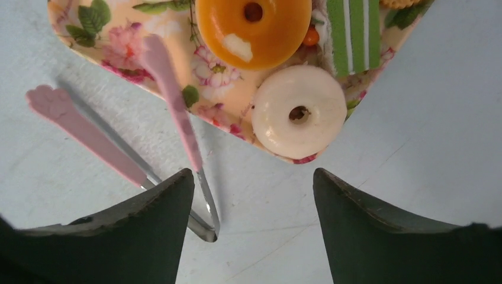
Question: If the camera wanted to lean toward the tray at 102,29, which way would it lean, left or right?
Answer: Left.

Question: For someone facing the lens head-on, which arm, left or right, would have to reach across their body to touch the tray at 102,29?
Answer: Left.

